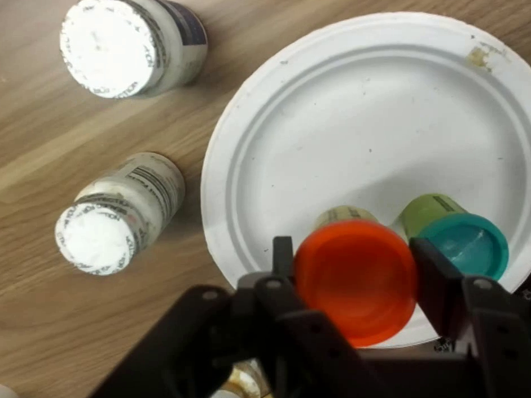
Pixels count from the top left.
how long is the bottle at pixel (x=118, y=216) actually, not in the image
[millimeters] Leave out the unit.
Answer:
85
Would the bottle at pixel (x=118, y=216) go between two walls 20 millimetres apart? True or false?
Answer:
false
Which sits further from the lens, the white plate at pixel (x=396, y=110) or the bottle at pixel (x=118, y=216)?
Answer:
white plate
